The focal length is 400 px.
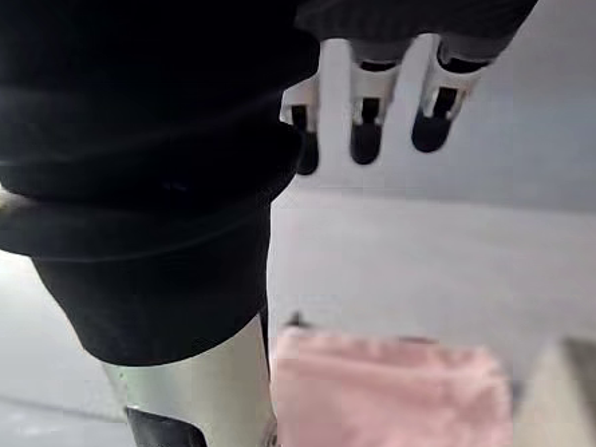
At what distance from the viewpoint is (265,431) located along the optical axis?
0.168 meters

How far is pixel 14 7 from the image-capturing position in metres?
0.047

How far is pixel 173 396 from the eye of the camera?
107mm

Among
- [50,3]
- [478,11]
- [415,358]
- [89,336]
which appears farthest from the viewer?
[415,358]

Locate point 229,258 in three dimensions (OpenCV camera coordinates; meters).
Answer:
(-0.015, 0.008, 0.092)

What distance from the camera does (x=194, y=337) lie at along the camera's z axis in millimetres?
100

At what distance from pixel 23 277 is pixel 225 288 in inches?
43.79

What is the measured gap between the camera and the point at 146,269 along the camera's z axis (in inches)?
3.27

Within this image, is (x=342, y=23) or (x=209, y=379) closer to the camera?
(x=342, y=23)

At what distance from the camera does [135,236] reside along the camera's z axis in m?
0.067

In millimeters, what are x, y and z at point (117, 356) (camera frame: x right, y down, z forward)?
(-41, 30, 98)

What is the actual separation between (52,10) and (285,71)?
3.3 centimetres

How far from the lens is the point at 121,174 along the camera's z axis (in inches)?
2.61

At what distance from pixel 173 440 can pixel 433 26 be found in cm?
15.2

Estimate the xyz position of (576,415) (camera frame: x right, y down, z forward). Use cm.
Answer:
(14.0, 9.6, 19.7)

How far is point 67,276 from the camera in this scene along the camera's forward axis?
0.082 meters

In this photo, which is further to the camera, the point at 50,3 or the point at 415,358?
the point at 415,358

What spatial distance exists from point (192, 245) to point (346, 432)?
636 millimetres

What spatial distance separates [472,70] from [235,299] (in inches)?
5.60

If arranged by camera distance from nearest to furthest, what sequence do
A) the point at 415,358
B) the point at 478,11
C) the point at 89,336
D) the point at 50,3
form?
the point at 50,3, the point at 478,11, the point at 89,336, the point at 415,358

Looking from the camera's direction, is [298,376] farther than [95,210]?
Yes

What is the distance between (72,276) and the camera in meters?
0.082

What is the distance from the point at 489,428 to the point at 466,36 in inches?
25.25
